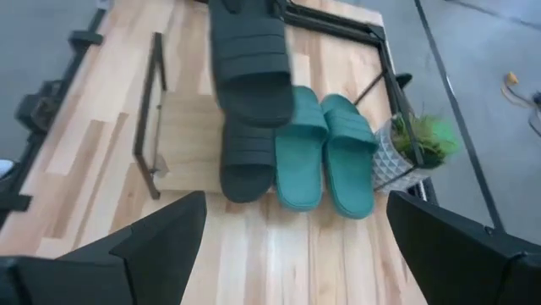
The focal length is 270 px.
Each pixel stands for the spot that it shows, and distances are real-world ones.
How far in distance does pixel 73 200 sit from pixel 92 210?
34 millimetres

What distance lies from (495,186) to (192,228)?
2489 mm

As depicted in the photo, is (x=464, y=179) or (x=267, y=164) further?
(x=464, y=179)

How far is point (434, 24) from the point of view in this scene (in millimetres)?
2825

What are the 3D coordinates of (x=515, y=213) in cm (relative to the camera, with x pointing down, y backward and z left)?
(41.1, -188.2, -168.4)

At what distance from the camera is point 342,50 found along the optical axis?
0.787m

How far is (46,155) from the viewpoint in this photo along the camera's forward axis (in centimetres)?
45.5

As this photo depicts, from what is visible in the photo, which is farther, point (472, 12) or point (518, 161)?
point (472, 12)

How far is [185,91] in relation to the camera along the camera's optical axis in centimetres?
58.3

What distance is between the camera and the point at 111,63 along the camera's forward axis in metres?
0.567

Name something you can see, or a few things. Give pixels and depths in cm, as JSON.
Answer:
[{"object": "shelf plank", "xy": [183, 161], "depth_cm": 46.8}]

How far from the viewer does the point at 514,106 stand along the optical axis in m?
2.505

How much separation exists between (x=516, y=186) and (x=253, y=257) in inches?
94.77

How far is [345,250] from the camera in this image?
52.0cm

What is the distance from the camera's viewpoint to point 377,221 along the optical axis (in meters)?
0.567

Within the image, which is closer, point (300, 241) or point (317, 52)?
point (300, 241)

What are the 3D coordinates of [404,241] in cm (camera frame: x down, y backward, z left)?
(3.0, -9.5, -4.6)

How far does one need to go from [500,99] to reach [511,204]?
1106 millimetres
